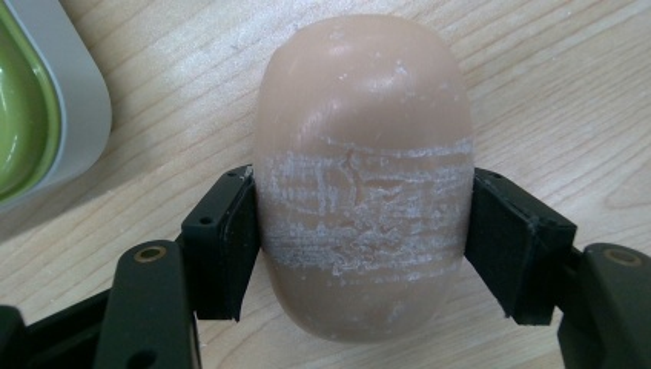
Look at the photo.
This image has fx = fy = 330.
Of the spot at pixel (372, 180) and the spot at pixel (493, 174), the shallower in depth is the spot at pixel (372, 180).
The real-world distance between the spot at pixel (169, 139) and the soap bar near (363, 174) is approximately 6.7 cm.
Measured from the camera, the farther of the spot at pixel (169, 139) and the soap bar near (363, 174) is the spot at pixel (169, 139).
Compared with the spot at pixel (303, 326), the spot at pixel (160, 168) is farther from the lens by 2.0 cm.
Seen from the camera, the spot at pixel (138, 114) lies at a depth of 10.1 cm.
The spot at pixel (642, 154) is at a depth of 10.2 cm.
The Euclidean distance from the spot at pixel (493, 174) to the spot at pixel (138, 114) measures 10.5 cm.
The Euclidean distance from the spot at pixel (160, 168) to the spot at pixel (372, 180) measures 7.2 cm.
